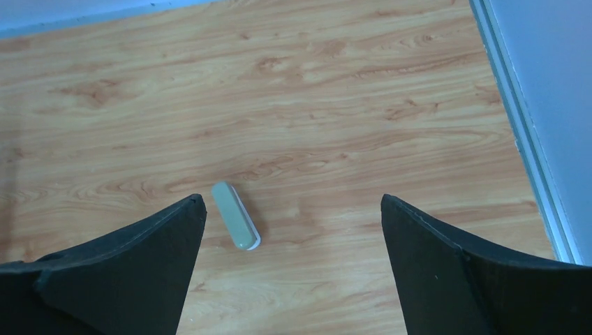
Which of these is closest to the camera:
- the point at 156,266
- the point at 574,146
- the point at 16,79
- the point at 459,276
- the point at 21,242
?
the point at 459,276

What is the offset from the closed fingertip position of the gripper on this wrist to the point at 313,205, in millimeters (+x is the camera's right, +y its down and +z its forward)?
(36, 42, 307)

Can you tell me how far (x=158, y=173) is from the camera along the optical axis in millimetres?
487

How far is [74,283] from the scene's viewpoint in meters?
0.063

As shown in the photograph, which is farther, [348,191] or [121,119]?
[121,119]

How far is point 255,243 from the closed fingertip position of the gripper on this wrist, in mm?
307

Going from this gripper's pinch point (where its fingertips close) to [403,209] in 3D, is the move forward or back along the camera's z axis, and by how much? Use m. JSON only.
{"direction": "back", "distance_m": 0.030}

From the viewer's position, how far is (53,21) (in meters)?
0.578

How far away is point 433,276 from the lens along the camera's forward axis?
0.093 meters

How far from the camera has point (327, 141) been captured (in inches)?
18.82

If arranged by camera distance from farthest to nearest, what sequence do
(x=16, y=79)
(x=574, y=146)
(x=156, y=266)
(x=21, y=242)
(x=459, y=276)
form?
1. (x=16, y=79)
2. (x=21, y=242)
3. (x=574, y=146)
4. (x=156, y=266)
5. (x=459, y=276)

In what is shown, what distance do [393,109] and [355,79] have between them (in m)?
0.080

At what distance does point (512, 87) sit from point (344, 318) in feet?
1.486

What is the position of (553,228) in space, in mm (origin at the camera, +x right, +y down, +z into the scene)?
(373, 90, 424)

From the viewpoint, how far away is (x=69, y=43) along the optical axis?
56.3cm

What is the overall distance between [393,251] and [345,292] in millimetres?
326

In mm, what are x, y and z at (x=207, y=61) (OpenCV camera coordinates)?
(-151, -185, 530)

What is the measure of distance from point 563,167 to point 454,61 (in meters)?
0.228

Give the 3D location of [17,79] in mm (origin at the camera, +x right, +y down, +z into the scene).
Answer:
(-514, -161, 553)

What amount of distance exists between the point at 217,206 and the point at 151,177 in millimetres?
122

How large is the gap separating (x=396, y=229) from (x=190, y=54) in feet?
1.709

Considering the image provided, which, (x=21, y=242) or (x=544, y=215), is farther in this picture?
(x=21, y=242)

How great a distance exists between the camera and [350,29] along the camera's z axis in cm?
52.3

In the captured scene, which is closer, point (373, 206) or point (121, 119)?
point (373, 206)

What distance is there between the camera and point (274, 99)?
0.502 metres

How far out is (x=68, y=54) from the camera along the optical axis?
21.95 inches

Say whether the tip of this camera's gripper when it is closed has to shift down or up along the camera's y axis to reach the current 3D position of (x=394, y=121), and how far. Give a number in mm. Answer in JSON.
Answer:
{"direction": "up", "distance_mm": 89}
